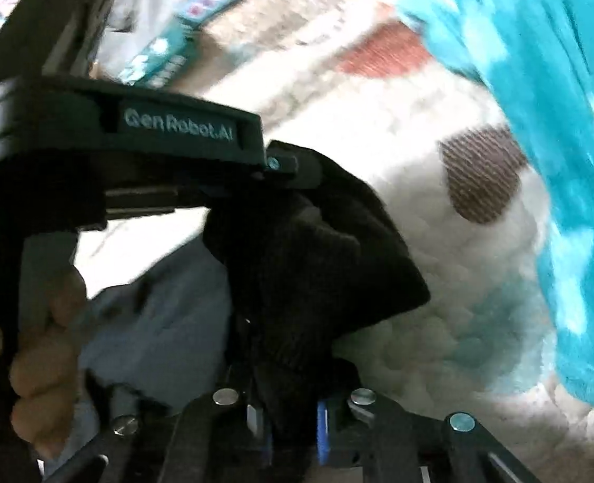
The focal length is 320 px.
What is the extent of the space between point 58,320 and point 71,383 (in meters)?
0.02

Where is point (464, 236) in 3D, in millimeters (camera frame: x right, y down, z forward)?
(91, -3, 159)

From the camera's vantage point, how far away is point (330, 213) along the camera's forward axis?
145mm

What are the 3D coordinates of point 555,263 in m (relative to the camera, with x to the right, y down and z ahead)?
(0.110, 0.009, 0.105)

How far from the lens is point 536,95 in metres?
0.10

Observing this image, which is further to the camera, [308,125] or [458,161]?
[308,125]

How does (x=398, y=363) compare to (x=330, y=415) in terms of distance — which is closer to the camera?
(x=330, y=415)

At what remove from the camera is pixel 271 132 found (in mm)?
292

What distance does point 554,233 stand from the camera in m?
0.11

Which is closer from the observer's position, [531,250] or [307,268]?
[307,268]

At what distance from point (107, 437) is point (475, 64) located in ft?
0.78

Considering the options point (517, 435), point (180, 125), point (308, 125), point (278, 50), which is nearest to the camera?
point (180, 125)

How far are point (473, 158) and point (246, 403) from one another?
183 millimetres

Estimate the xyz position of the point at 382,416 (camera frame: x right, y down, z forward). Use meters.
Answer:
(0.022, 0.044, 0.072)

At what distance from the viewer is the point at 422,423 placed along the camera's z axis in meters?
0.07

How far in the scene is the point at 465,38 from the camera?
0.15 metres

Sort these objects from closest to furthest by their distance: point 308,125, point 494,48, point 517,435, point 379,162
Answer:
point 517,435 → point 494,48 → point 379,162 → point 308,125

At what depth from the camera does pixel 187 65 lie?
0.45 metres

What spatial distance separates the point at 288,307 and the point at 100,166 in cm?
7.3

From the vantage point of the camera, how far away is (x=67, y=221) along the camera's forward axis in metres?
0.07

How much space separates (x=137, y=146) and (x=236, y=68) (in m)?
0.47

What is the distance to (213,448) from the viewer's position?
0.208 feet

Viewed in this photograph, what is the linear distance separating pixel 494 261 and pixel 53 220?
0.18 meters
